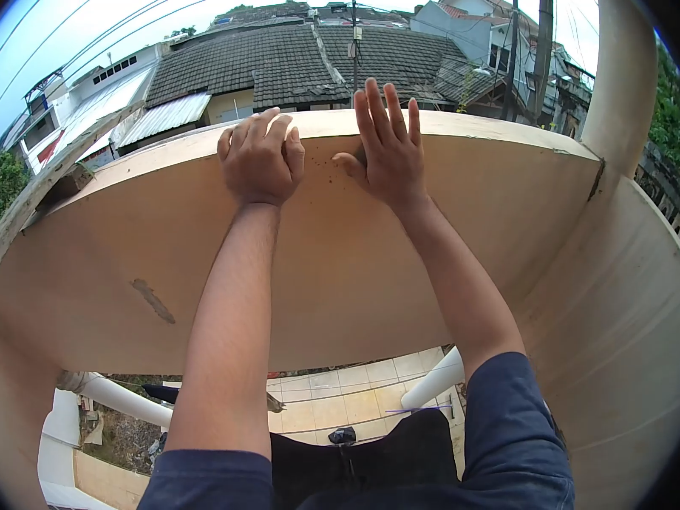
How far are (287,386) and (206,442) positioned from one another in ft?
11.977

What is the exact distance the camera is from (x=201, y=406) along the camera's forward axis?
139 mm

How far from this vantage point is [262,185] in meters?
0.311

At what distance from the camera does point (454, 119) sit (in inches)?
16.18

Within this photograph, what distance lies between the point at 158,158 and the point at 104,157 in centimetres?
948.8

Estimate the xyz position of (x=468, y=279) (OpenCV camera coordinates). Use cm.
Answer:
(16.5, 3.2, 30.6)

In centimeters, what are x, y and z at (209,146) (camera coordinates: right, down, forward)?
(-18.6, -15.7, 31.9)

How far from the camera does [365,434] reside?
239.2cm

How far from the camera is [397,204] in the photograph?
35.2 cm

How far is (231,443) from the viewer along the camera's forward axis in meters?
0.136

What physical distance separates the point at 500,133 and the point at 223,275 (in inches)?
20.38

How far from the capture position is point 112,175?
0.302 meters

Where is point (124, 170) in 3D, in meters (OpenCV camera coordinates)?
(-0.358, -0.144, 0.308)

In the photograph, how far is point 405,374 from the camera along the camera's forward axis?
327.3cm

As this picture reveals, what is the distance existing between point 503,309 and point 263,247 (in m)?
0.304

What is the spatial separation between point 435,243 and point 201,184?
33.6 cm

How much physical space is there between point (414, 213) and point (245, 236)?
220 millimetres

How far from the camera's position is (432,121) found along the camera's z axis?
1.246 feet
